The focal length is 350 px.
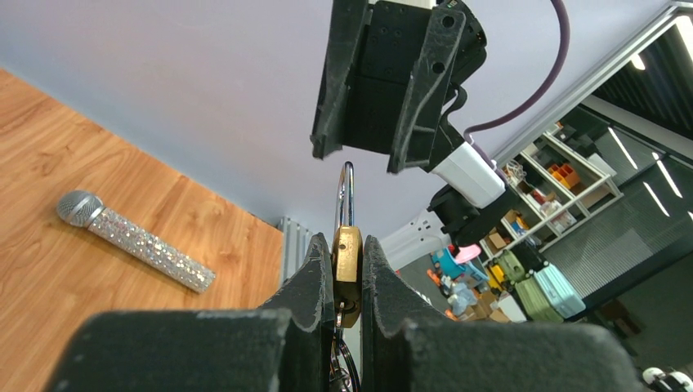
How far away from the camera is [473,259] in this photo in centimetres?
411.8

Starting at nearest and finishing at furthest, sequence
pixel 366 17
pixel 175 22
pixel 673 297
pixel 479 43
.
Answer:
1. pixel 366 17
2. pixel 479 43
3. pixel 175 22
4. pixel 673 297

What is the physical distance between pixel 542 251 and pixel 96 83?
4.642 metres

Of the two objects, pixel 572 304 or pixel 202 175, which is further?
pixel 572 304

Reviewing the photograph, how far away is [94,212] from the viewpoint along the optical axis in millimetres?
486

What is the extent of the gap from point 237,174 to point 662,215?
15.023 feet

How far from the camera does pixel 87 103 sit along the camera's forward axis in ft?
2.305

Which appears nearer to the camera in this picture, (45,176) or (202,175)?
(45,176)

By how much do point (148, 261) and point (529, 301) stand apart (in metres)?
3.964

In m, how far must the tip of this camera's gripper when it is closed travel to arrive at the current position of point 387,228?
0.827

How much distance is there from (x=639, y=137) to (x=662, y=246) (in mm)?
1354

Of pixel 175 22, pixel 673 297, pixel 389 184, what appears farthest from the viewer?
pixel 673 297

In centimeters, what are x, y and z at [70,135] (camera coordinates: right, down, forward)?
(-48.4, -10.9, 59.9)

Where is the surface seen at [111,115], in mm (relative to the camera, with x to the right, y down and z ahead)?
(-498, -173, 721)

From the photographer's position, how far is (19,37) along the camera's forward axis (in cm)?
63.0

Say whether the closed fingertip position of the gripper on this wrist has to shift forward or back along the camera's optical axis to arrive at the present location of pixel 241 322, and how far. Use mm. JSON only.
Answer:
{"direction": "back", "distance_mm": 115}

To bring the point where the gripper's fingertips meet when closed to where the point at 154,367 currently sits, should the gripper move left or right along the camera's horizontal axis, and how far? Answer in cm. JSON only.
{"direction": "left", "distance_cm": 1.6}

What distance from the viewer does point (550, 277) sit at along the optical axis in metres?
3.724

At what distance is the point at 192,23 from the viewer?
0.647 metres

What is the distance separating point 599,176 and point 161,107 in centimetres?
449.3

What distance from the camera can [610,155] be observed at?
4238 mm

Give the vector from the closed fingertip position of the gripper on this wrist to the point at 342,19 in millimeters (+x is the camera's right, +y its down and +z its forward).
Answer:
(-6, -131, 73)

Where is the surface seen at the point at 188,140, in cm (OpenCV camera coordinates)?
(-36.0, -12.8, 77.0)

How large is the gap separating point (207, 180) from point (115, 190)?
25.0 cm

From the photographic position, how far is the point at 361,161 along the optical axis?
847 mm

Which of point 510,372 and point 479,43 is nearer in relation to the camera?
point 510,372

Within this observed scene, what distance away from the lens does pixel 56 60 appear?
2.153ft
